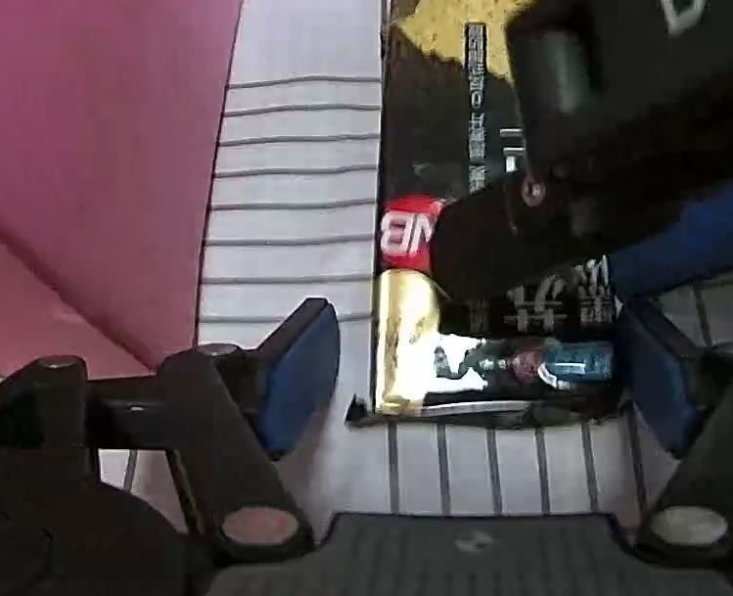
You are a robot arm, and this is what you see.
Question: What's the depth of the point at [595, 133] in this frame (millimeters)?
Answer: about 66mm

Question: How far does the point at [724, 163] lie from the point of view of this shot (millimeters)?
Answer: about 67mm

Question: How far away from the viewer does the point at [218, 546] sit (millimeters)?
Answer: about 67mm

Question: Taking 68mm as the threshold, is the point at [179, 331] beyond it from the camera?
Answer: yes

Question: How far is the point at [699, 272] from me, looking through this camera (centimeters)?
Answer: about 13.3cm

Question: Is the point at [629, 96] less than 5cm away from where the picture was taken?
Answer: no

